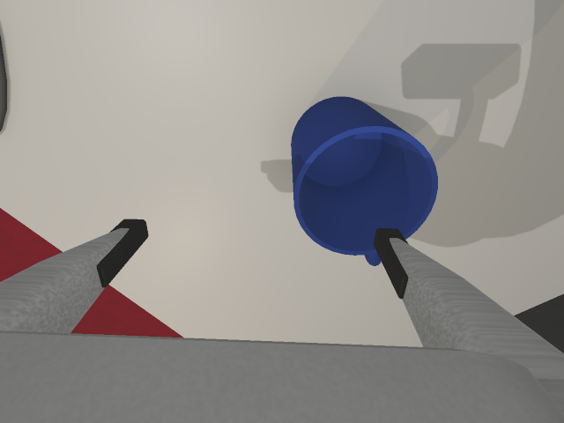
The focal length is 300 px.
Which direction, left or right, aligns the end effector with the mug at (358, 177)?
Confirmed: right.
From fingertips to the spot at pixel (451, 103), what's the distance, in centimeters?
20.2 cm away.
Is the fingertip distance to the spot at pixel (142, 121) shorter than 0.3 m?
Yes
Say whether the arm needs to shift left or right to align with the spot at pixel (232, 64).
It's left for the spot at pixel (232, 64).
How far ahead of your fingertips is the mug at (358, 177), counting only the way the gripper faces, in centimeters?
That'd be 13.7 cm.
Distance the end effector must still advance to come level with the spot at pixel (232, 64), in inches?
Roughly 5.3 in.
